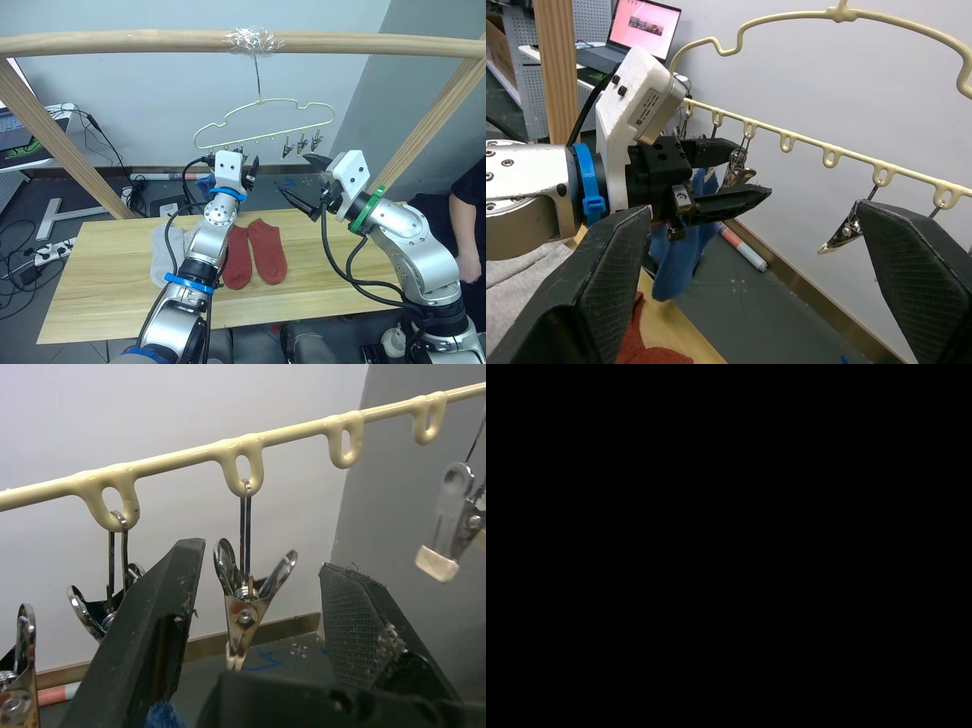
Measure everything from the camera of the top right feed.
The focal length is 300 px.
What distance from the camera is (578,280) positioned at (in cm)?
6.2

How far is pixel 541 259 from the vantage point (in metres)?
0.367

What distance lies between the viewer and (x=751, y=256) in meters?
1.336

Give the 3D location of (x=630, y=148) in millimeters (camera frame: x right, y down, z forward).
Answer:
(-70, -22, 208)

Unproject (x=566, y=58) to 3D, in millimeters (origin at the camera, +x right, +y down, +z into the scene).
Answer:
(-252, -188, 453)

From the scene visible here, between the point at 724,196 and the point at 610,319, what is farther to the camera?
the point at 724,196

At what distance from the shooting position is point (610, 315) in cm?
7.0

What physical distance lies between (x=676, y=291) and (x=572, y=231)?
18.2 cm

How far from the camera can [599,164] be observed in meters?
0.189

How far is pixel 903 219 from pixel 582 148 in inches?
7.39

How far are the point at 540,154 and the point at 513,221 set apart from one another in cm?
4.4

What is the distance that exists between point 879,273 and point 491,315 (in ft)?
1.236

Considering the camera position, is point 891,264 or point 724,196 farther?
point 724,196

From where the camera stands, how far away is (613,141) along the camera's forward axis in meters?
0.172

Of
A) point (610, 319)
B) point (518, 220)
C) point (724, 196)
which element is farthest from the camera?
point (724, 196)

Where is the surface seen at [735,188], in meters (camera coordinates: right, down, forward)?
(0.005, 0.007, 0.239)

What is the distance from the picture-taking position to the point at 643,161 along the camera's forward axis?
0.203m

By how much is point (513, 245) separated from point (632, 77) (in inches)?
4.54

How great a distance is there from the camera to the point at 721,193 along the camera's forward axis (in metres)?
0.229

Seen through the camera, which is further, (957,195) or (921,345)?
(957,195)

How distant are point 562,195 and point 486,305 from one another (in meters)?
0.242

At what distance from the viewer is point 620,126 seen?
17.0 cm

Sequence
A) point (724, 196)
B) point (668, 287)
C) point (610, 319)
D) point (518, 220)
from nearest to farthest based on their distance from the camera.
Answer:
point (610, 319) < point (518, 220) < point (724, 196) < point (668, 287)
